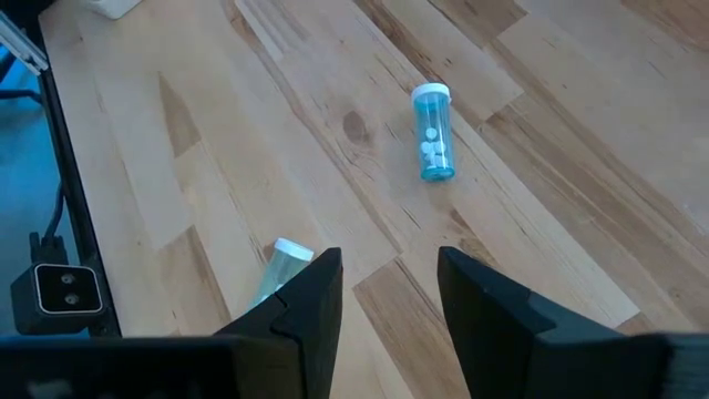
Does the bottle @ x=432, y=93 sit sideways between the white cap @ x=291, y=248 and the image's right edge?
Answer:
Yes.
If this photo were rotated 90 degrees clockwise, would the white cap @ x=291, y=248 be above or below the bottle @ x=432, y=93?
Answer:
Above.
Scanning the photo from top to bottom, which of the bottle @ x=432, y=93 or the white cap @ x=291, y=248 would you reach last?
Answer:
The white cap.
